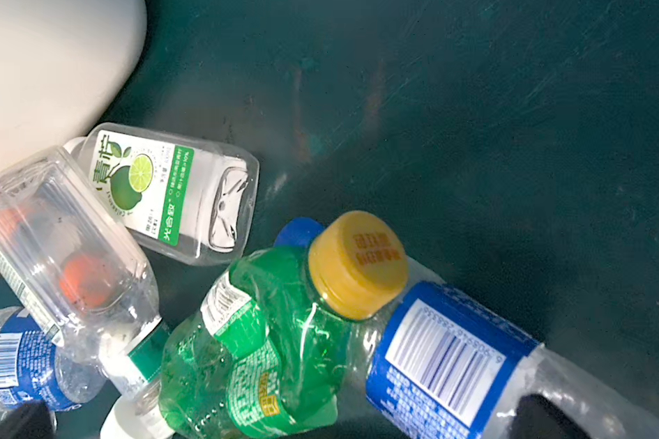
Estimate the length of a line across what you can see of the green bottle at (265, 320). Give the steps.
Actual size ≈ 6.3 cm
Opposite edges: (210, 292), (346, 362)
Apparent size = √((346 − 210)² + (362 − 292)²) = 153 px
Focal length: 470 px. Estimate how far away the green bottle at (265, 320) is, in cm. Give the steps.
Distance = focal length × actual size / apparent size = 470 × 6.3 / 153 = 19.4 cm
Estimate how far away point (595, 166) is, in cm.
18.7
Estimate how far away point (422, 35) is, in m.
0.24
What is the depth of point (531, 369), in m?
0.15
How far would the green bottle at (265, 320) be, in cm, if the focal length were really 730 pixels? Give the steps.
Distance = focal length × actual size / apparent size = 730 × 6.3 / 153 = 30.1 cm
